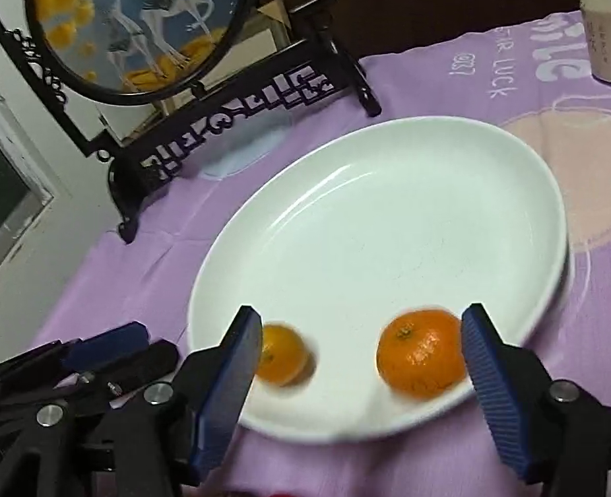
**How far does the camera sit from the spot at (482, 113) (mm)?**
331

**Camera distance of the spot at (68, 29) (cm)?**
39.7

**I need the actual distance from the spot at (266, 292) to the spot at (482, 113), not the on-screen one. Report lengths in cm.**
24.6

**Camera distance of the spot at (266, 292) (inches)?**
11.9

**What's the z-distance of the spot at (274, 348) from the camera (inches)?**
8.8

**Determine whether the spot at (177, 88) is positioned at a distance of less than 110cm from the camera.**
Yes.

